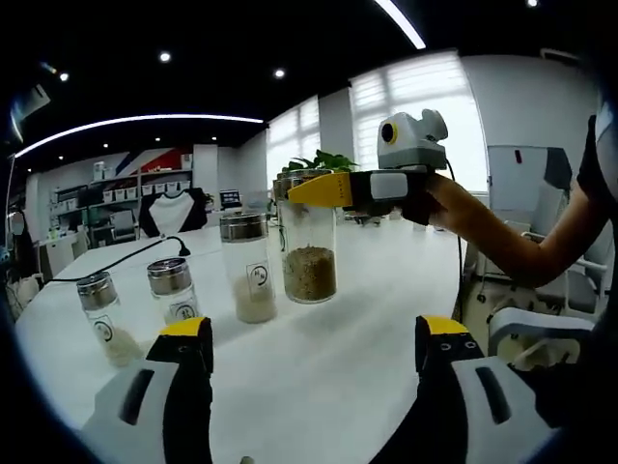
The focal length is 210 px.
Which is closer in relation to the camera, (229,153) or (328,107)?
(328,107)

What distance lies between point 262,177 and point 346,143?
245.7cm

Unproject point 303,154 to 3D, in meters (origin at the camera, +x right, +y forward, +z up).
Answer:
(-0.211, 3.410, 1.342)

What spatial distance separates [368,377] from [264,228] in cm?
17.8

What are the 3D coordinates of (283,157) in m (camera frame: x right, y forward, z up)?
(-0.644, 3.843, 1.460)

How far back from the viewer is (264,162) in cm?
438.3

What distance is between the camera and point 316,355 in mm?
161

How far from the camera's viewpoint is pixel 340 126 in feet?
8.873

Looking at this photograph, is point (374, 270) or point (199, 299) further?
point (374, 270)

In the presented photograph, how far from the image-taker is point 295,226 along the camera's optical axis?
175mm

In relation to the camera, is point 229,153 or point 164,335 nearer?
point 164,335

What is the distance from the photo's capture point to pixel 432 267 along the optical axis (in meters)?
0.349

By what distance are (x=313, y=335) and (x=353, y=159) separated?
2.740 m

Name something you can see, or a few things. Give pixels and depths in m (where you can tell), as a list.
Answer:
- black cable [125,257]
- white table [367,319]: 0.214 m

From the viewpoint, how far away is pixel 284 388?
121 mm

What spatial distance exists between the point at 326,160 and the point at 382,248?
1.950ft

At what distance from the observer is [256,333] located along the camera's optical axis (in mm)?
195

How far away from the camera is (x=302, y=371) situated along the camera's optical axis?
141mm
